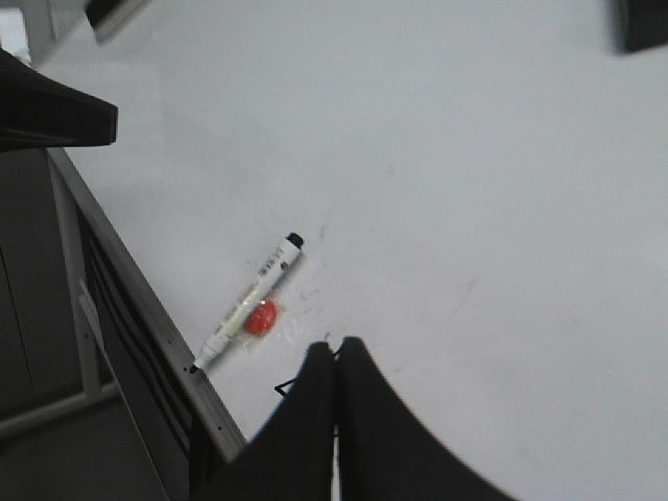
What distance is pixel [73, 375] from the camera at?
approx. 124.9 cm
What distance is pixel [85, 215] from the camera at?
approx. 56.5 cm
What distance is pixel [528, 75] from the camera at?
approx. 37.9 cm
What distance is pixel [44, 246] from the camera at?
approx. 103.2 cm
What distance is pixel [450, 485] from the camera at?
approx. 6.2 cm
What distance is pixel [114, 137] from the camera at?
approx. 27.4 cm
